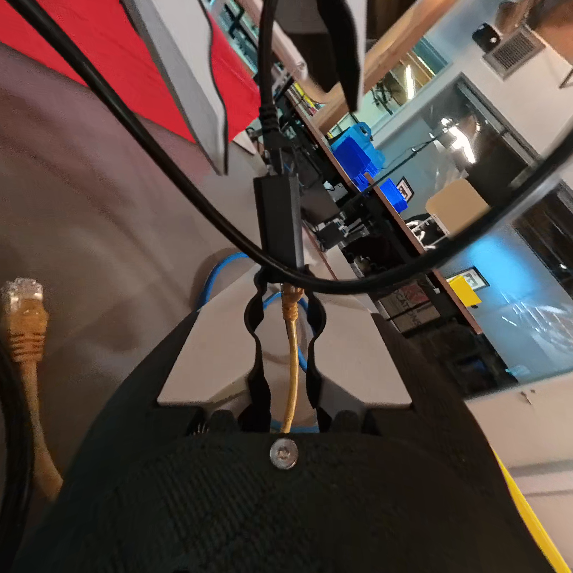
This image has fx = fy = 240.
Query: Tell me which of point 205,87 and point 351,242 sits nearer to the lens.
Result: The closer one is point 205,87.
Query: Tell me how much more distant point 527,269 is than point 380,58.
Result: Around 63 centimetres deeper.
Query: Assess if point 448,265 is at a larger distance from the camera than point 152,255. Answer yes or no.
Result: Yes
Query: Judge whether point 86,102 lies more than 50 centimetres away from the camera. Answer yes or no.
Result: No
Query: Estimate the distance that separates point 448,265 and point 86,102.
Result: Estimated: 392 centimetres.
